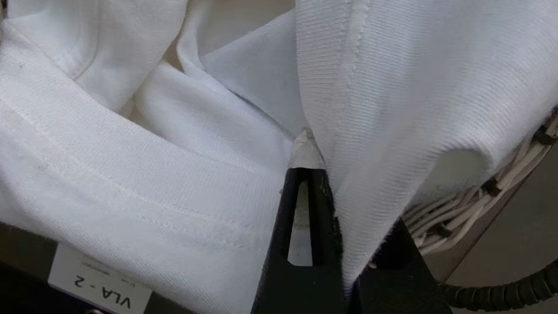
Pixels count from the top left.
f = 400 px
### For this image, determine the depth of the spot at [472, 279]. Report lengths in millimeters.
~594 millimeters

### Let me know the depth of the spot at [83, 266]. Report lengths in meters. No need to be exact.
~0.36 meters

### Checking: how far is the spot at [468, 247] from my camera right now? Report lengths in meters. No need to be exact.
~0.58 meters

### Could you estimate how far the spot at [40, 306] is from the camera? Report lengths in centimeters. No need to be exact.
~40 centimeters

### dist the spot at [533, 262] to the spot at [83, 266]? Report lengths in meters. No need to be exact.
~0.60 meters

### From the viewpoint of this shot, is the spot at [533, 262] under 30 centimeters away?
nope

